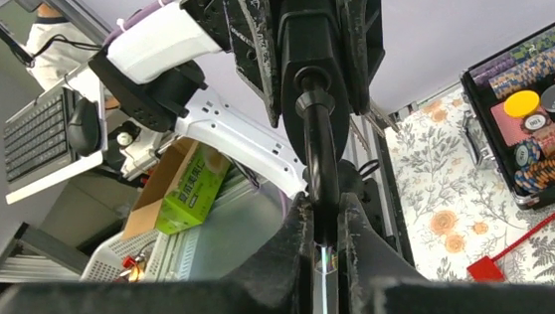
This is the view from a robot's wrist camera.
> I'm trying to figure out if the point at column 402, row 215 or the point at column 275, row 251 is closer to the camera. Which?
The point at column 275, row 251.
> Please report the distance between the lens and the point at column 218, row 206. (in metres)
About 1.033 meters.
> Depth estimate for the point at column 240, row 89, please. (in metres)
About 0.871 meters.
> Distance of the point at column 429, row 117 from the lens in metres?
About 0.740 meters.
